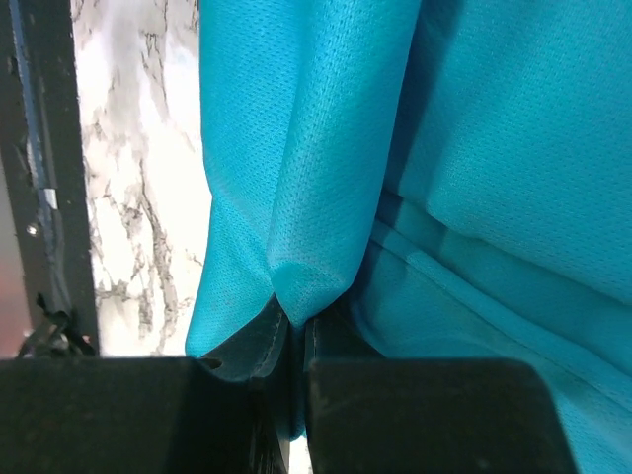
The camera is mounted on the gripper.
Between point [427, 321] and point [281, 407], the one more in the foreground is point [281, 407].
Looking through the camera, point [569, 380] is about 10 cm away.
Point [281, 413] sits 8 cm from the camera.
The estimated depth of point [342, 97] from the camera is 9 cm.
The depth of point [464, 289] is 11 cm.
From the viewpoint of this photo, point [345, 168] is 9 cm away.
